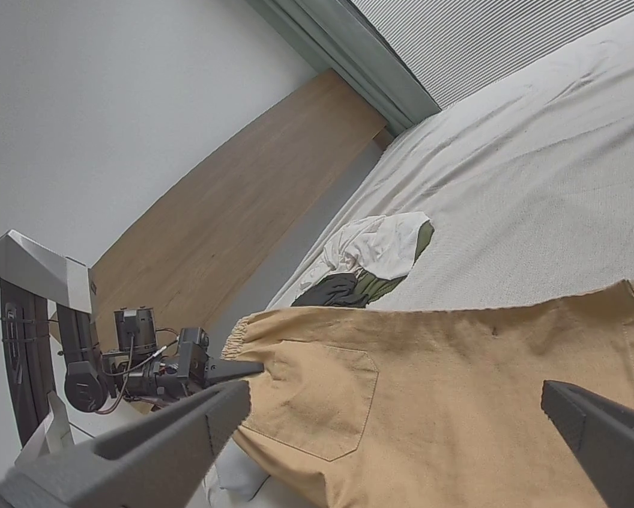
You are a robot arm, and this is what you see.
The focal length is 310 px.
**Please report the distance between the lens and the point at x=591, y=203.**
26.1 cm.

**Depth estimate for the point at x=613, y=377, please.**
14.7 cm.

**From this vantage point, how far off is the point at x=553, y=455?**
15.1 cm.

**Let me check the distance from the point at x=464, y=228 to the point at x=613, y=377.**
33.6 cm.

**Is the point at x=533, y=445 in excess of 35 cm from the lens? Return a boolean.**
False

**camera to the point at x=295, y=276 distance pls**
98.5 cm.

